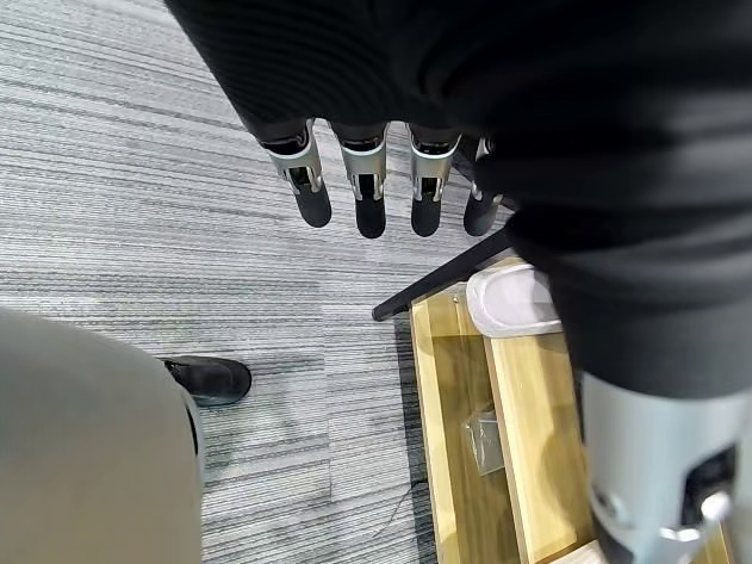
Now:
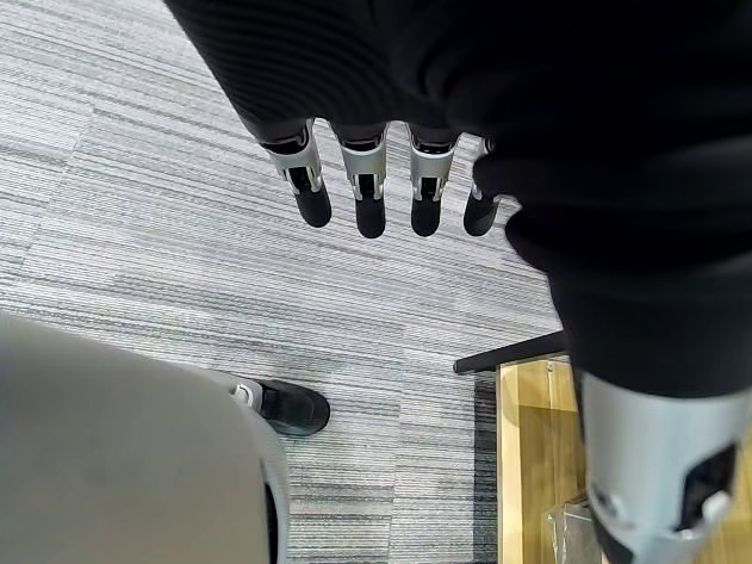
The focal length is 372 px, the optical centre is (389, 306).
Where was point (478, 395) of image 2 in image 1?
[398, 336]
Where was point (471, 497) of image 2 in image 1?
[402, 427]
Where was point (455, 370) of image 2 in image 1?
[374, 317]
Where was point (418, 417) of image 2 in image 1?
[344, 367]
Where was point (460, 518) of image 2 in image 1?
[394, 446]
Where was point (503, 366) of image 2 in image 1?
[414, 304]
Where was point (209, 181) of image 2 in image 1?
[64, 152]
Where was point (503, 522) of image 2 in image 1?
[428, 440]
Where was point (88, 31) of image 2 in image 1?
out of view
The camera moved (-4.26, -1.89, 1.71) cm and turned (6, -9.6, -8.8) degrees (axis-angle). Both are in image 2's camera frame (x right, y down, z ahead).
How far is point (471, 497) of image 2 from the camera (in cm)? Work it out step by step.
Match in image 1: (402, 427)
Lens distortion: small
Without the rotation = (402, 427) rotated by (-6, 9.6, 8.8) degrees = (444, 480)
Disparity in x = 444 − 471 = -27 px
Pixels from centre = 444 − 389 = 55 px
Depth = (focal length × move right − pixels from centre × move ahead) / disparity = (372 × (-4.26) − 55 × 1.71) / (-27) = (-1584.72 − 94.05) / (-27) = -1678.77 / (-27) = 62.2 cm
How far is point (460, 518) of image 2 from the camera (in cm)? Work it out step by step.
Match in image 1: (394, 446)
Lens distortion: small
Without the rotation = (394, 446) rotated by (-6, 9.6, 8.8) degrees = (433, 498)
Disparity in x = 433 − 460 = -27 px
Pixels from centre = 433 − 389 = 44 px
Depth = (focal length × move right − pixels from centre × move ahead) / disparity = (372 × (-4.26) − 44 × 1.71) / (-27) = (-1584.72 − 75.24) / (-27) = -1659.96 / (-27) = 61.5 cm
